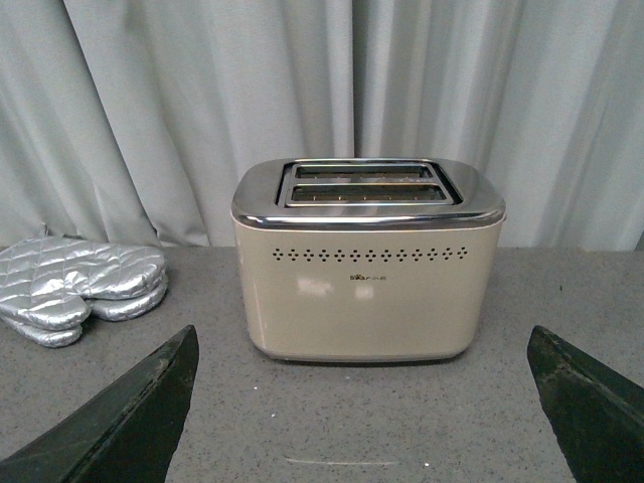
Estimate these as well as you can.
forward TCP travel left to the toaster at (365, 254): 0.22 meters
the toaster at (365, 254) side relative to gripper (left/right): right
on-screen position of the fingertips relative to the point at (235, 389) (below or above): above
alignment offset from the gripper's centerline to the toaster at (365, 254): 0.03 meters right / 0.11 meters down
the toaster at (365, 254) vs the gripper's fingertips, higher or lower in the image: higher
